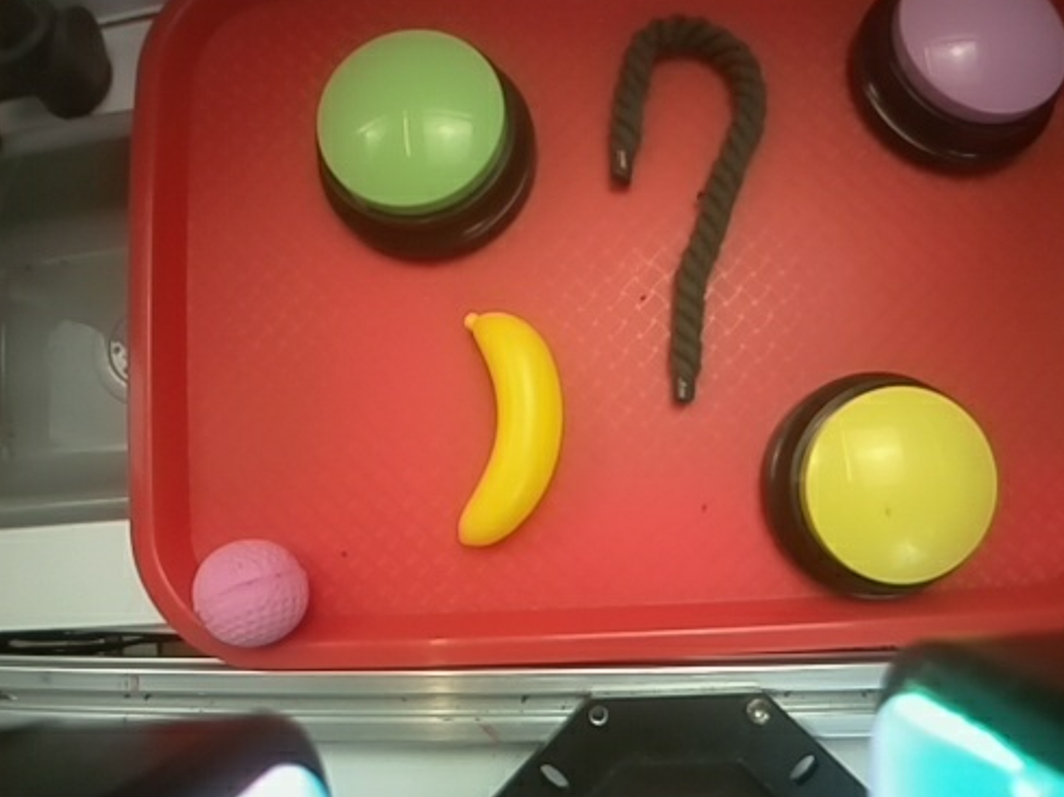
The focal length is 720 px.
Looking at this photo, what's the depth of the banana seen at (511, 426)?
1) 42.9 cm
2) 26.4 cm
2
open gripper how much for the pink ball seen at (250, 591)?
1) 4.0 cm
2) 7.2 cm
1
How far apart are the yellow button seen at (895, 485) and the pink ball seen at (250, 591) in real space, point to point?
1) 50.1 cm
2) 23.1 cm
2
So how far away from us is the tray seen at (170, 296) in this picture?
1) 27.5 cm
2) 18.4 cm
1
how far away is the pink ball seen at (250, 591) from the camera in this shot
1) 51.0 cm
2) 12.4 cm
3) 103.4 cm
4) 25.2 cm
4
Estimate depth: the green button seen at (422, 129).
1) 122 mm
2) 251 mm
2
